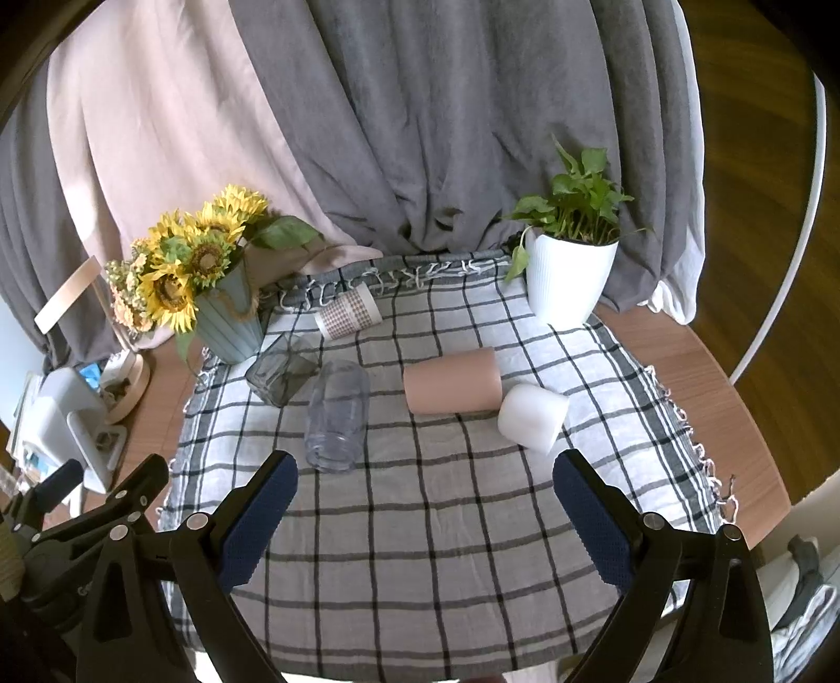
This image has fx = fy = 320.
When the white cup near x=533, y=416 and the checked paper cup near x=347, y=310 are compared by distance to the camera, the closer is the white cup.
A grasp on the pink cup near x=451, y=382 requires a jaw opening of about 2.6 inches.
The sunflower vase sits 17.4 inches from the camera.
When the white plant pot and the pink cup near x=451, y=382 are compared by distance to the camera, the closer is the pink cup.
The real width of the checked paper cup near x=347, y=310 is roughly 2.4 inches.
